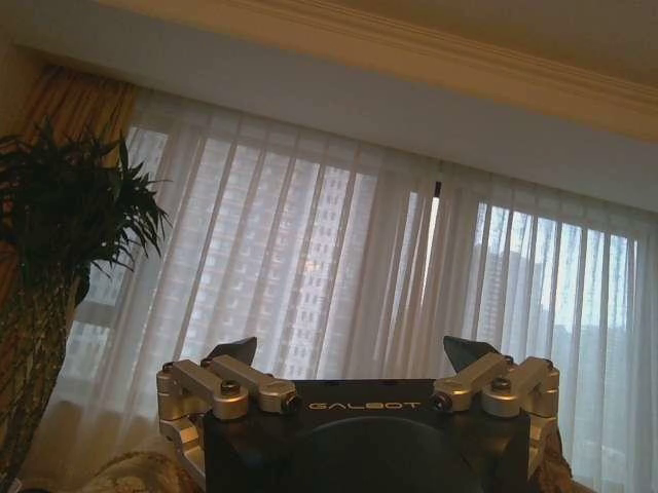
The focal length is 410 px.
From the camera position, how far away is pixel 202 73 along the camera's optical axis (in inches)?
78.40

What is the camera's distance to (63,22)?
1.798 metres

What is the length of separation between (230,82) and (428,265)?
1531 millimetres

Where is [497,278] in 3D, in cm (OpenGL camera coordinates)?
(105.4, -18.7, -255.4)

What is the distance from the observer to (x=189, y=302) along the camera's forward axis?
229.6 centimetres

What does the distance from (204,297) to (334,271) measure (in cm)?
77.0

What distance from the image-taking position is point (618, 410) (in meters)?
2.433

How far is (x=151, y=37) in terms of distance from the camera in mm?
1781

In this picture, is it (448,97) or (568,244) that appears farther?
(568,244)

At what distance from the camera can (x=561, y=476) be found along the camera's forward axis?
4.871ft

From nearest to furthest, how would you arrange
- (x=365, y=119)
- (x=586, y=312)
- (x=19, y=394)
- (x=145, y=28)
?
(x=19, y=394)
(x=145, y=28)
(x=365, y=119)
(x=586, y=312)

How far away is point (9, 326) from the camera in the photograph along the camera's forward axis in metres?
1.444

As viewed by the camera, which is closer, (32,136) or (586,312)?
(32,136)

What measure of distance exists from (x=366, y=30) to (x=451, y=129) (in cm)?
65.8

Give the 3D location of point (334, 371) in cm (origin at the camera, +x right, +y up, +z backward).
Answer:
(2.3, -70.2, -232.2)

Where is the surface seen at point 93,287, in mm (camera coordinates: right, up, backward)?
(-1338, -214, -2263)

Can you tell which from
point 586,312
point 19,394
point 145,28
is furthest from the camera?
point 586,312

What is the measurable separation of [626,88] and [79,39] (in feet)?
8.229

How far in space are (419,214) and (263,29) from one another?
1417mm

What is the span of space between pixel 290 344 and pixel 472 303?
1.146 meters

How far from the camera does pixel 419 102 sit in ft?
6.062

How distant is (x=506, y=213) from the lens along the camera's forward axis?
104.16 inches

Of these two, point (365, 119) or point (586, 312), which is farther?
point (586, 312)
